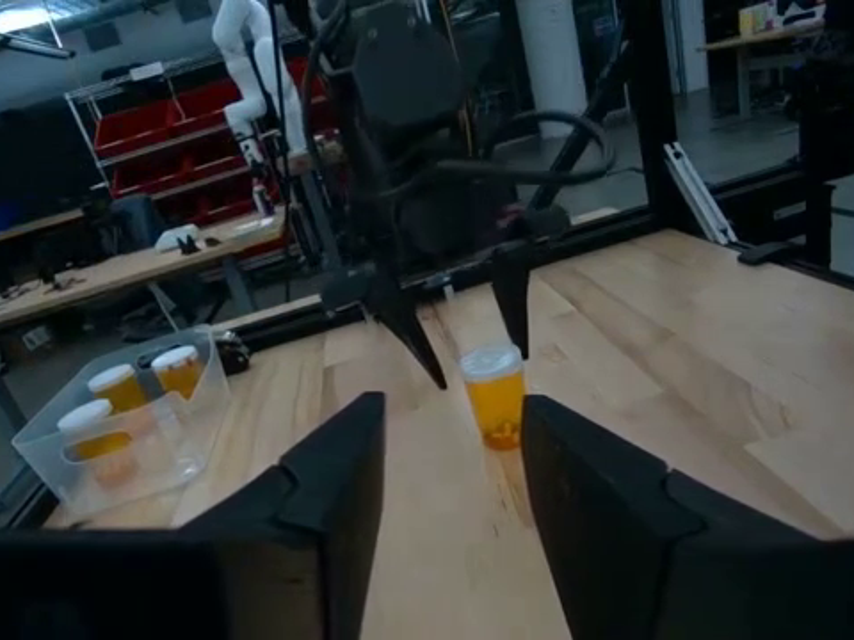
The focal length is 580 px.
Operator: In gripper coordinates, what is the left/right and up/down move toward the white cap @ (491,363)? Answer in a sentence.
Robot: The in-plane displacement from the gripper axis to the white cap @ (491,363) amounts to 4.4 cm to the right and 10.5 cm down.
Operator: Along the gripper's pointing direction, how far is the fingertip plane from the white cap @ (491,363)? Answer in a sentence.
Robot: The approach depth from the fingertips to the white cap @ (491,363) is about 26.9 cm.
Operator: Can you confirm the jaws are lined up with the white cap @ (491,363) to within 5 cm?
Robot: No.
